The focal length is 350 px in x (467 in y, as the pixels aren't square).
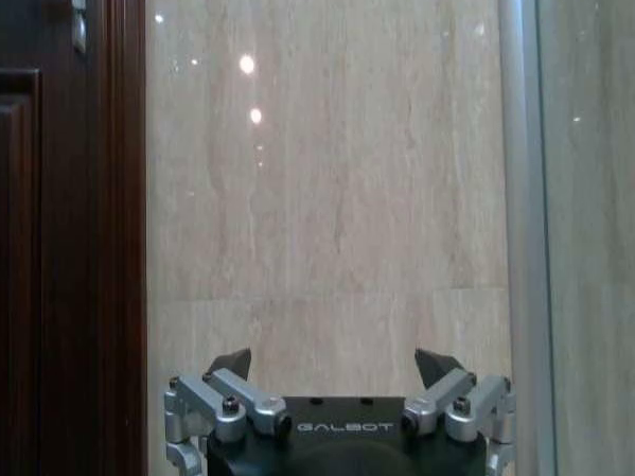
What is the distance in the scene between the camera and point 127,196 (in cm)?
41.3

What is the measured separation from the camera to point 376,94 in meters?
0.48

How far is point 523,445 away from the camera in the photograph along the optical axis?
466 mm

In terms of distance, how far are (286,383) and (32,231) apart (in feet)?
1.38

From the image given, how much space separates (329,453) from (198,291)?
36.0cm

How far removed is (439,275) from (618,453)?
0.35 meters

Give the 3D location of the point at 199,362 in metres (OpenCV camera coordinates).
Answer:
(-0.149, 0.118, 0.431)

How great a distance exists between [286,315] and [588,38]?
1.853 feet

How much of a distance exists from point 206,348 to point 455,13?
1.639ft

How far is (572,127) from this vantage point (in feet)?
1.70

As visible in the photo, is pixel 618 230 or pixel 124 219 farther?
pixel 618 230

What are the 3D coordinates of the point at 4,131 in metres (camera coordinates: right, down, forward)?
(-0.468, -0.119, 0.510)

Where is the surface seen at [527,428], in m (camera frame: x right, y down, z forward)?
(0.286, 0.195, 0.460)

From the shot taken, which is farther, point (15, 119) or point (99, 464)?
point (15, 119)

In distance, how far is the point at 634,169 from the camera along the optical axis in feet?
1.75

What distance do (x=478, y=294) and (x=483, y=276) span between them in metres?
0.02

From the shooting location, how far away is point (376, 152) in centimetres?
47.8

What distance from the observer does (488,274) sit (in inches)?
19.29

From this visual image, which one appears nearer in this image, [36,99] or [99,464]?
[99,464]

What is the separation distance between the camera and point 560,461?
44.9 cm

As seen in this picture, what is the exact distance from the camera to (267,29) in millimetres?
466
